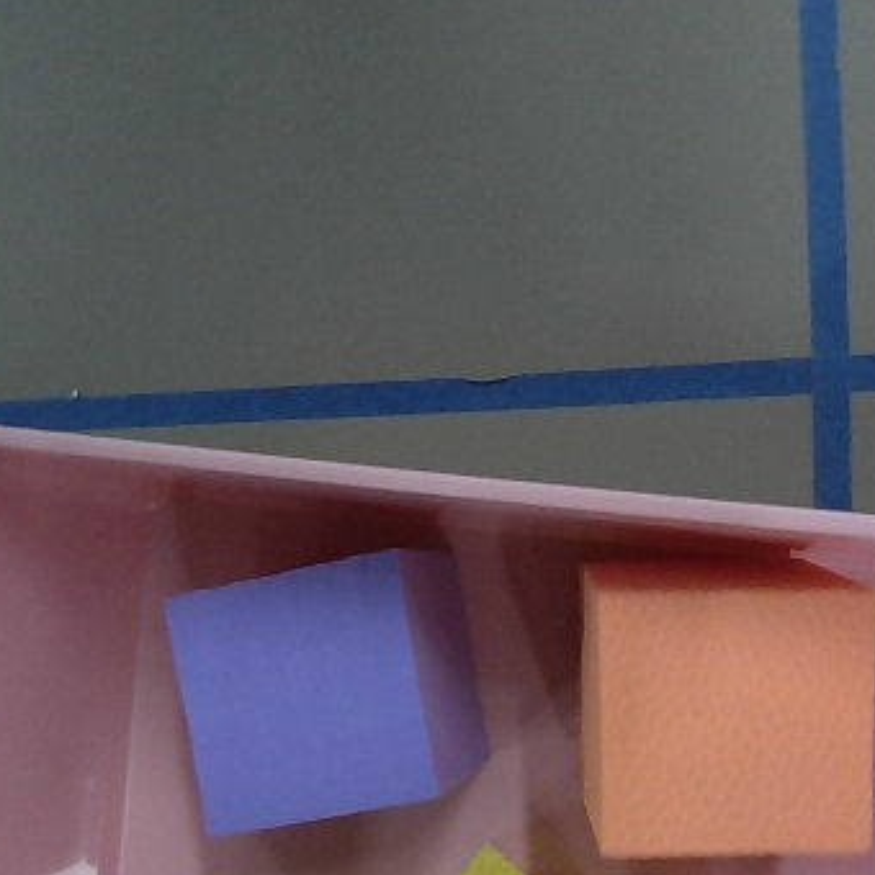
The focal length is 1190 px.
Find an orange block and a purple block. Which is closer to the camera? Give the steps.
Orange block: at (727, 672), depth ≈ 25.4 cm
Purple block: at (328, 672), depth ≈ 29.2 cm
Comparison: 25.4 < 29.2
Answer: orange block
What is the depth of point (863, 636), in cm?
25.0
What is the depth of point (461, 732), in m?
0.319
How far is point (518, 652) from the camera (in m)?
0.343
